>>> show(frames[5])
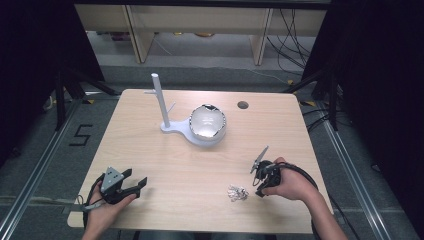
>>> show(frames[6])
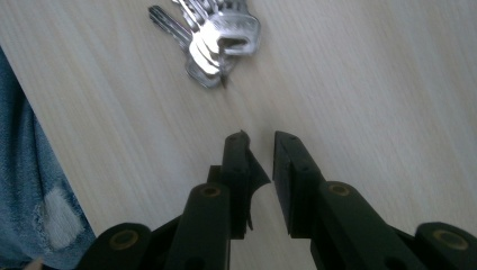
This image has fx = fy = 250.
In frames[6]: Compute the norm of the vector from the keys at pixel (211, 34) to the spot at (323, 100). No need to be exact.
About 66 mm.
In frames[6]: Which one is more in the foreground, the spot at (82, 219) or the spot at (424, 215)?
The spot at (424, 215).
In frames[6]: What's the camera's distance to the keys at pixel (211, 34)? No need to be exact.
About 122 mm.
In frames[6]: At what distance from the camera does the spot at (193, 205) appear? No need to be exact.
About 64 mm.
